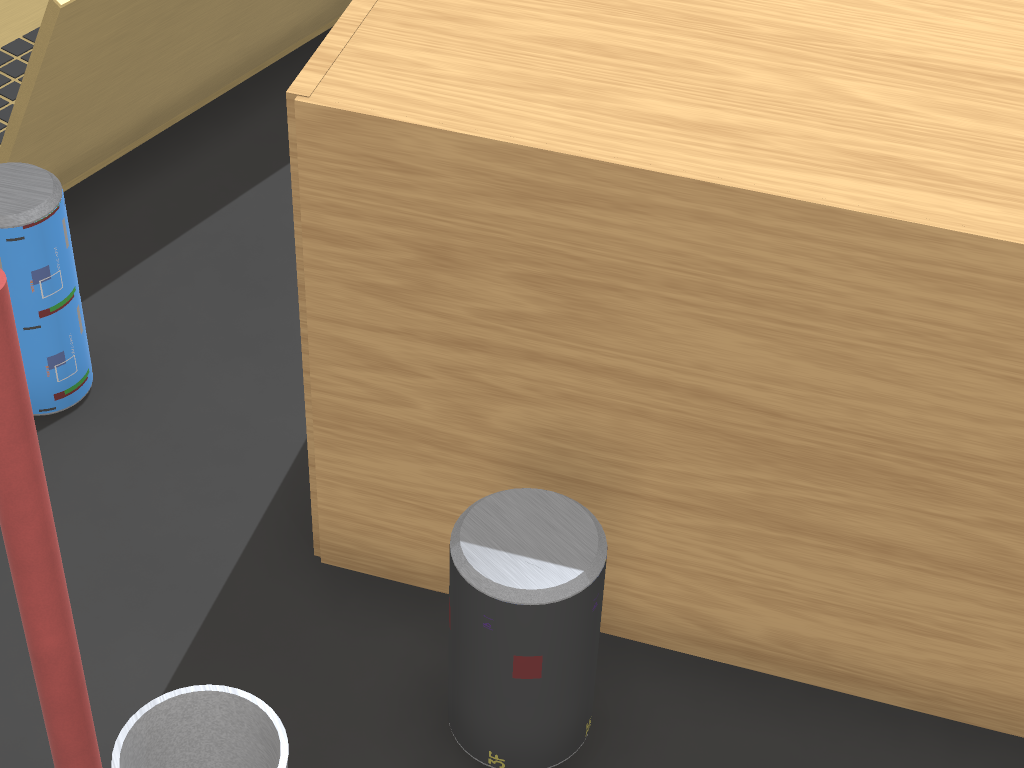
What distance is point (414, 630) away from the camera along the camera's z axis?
0.891 m

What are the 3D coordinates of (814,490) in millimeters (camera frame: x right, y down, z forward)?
(130, 46, 793)

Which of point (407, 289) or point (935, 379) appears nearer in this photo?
point (935, 379)

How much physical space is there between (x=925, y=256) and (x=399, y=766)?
1.083 ft

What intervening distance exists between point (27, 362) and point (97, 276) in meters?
0.132

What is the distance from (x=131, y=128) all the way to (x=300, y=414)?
0.856 ft

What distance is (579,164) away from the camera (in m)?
0.719

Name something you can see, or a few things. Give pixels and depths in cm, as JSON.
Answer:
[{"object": "can", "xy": [43, 287], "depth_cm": 93.7}]

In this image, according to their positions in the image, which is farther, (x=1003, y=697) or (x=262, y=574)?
(x=262, y=574)

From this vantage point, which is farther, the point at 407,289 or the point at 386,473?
the point at 386,473

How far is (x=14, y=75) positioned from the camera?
1.217m

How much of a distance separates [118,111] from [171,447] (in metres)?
0.242

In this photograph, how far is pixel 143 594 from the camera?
2.962 ft

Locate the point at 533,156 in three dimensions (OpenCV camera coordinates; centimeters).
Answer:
(0.8, -8.9, 72.3)

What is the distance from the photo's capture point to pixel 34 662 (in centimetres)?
72.8

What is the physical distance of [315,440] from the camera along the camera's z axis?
0.865 metres

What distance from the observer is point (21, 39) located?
1.250 m

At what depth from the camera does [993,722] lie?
85.3 centimetres
